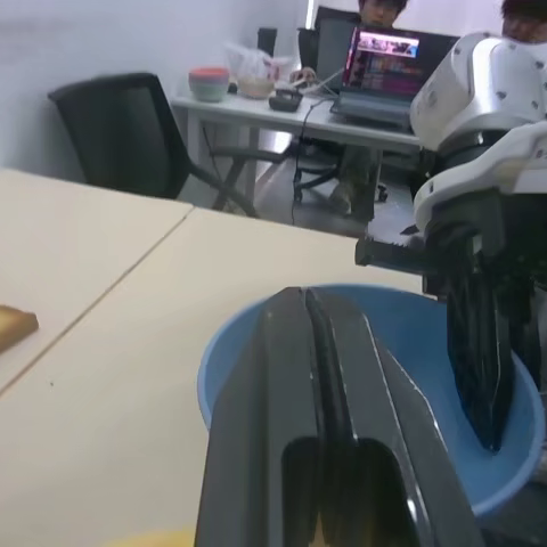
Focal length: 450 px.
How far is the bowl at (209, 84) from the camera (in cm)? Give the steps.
True span ≈ 10.5 cm
Edges: (189, 84), (228, 84)
Span in the image = 228 − 189 = 39 px
Depth = focal length × true span / span in the image = 450 × 10.5 / 39 = 121.2 cm
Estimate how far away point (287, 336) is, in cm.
7.1
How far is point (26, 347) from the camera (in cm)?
41.6
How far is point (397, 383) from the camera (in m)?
0.066
